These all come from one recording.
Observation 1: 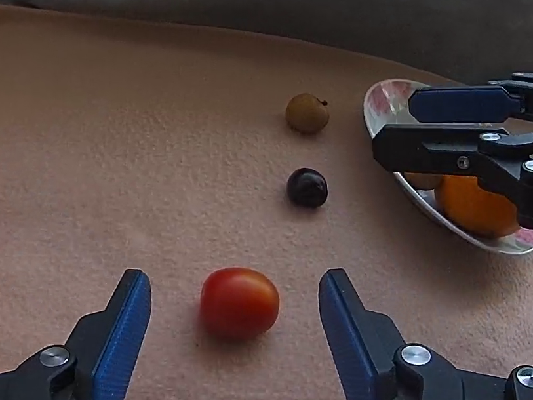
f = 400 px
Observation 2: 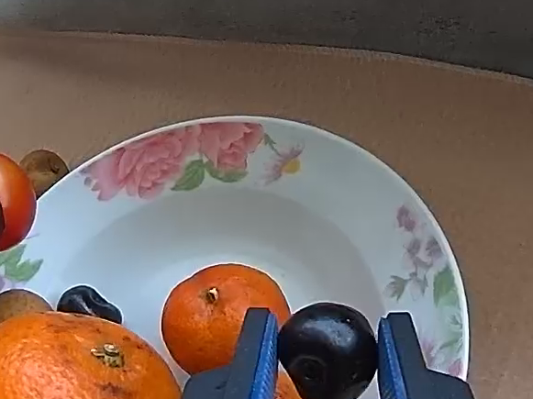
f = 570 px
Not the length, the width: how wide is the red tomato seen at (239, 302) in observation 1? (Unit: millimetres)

32 millimeters.

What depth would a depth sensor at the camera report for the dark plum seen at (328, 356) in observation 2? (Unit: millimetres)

113 millimeters.

